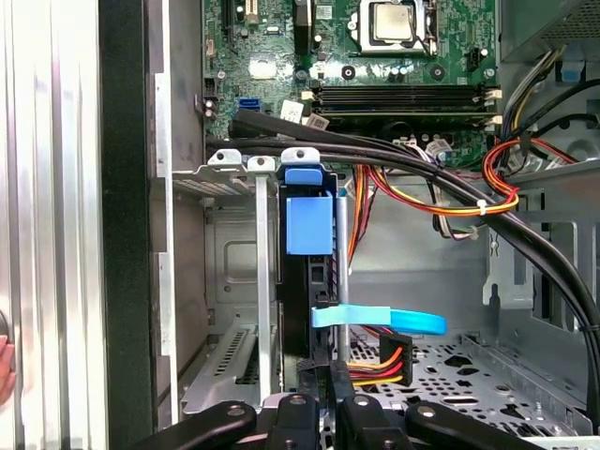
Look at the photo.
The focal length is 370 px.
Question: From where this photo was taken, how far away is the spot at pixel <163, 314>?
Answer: 6.3 in

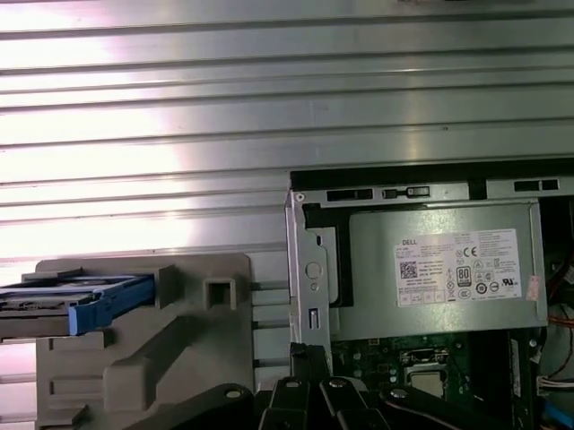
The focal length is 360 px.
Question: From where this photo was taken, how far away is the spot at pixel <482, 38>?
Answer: 15.0 in

